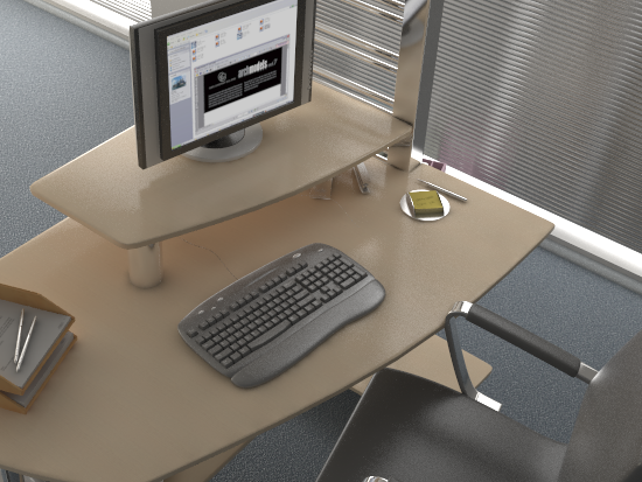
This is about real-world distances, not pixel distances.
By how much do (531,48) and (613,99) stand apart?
1.07 feet

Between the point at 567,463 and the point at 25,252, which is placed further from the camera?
the point at 25,252

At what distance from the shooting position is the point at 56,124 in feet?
13.8

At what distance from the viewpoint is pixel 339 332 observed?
2.35 metres

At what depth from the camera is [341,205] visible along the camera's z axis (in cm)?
271

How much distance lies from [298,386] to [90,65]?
2.78 metres

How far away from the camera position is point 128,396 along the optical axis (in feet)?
7.15

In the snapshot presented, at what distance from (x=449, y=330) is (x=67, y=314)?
0.86 metres

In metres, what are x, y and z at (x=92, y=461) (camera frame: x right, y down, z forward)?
(-0.44, 0.43, 2.05)

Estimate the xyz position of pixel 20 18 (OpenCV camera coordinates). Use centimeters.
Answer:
(-143, -106, 489)

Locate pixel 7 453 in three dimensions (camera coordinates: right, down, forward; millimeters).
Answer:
(-612, 414, 2053)

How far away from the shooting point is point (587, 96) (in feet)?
11.3

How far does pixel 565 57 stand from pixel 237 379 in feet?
5.94

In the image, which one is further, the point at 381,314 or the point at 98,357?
the point at 381,314

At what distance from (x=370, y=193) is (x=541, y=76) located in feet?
3.52

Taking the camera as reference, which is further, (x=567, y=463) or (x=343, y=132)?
(x=343, y=132)

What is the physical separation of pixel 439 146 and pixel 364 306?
5.53 ft

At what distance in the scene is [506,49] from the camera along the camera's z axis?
140 inches

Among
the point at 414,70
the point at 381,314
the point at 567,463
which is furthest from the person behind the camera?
the point at 414,70

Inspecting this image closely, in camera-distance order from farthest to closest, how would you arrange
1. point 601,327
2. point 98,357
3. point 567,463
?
point 601,327
point 98,357
point 567,463

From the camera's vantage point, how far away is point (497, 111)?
146 inches

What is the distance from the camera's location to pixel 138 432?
2108 mm

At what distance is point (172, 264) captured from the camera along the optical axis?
2499mm
